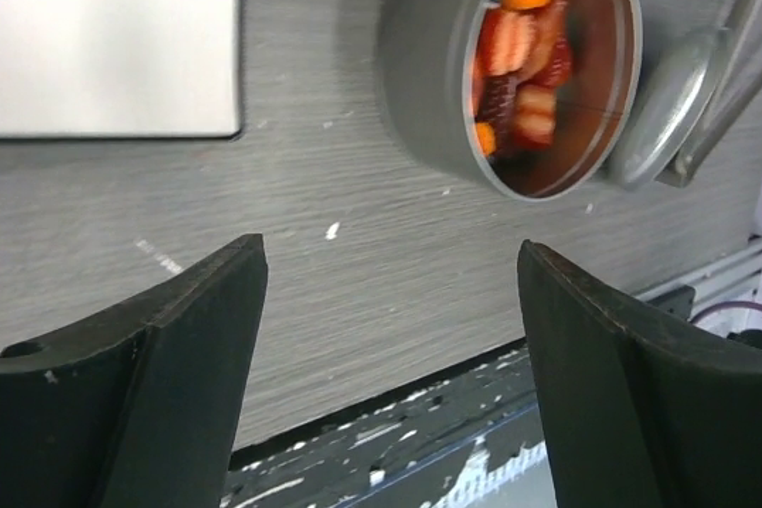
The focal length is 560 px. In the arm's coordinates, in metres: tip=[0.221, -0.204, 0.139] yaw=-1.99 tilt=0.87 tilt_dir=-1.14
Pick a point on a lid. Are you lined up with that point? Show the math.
Lid: at (676, 94)
Going straight down, the gripper lands at: (214, 160)
Error right in the picture: about 0.332 m
Error up in the picture: about 0.014 m
Picture right, in the arm's axes = (cos(yaw), sin(yaw)) = (cos(-1.99), sin(-1.99)) = (-0.407, -0.913)
Picture up, in the arm's axes = (-sin(yaw), cos(yaw)) = (0.913, -0.407)
Move = error right * picture right + error up * picture up = 0.332 * (-0.407, -0.913) + 0.014 * (0.913, -0.407) = (-0.122, -0.309) m
New position = tip + move = (0.221, -0.204) + (-0.122, -0.309) = (0.099, -0.513) m
Length of the move = sqrt((-0.122)^2 + (-0.309)^2) = 0.332 m
Lined up (within 0.02 m)? 0.332 >= 0.02, so no
